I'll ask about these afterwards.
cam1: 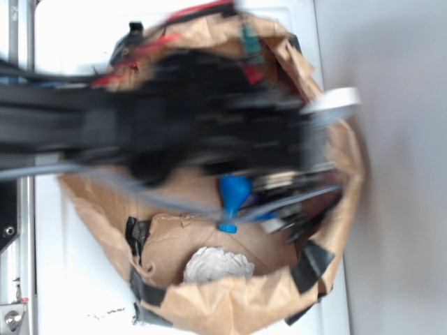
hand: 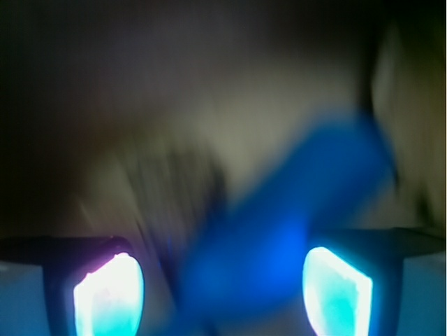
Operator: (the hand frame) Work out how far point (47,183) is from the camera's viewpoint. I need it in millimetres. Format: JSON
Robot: {"estimate_mm": 100}
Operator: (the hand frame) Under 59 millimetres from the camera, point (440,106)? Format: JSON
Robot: {"estimate": false}
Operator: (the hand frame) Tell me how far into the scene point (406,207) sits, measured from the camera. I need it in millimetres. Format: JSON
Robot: {"estimate_mm": 93}
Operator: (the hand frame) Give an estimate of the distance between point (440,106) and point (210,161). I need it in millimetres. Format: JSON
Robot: {"estimate_mm": 109}
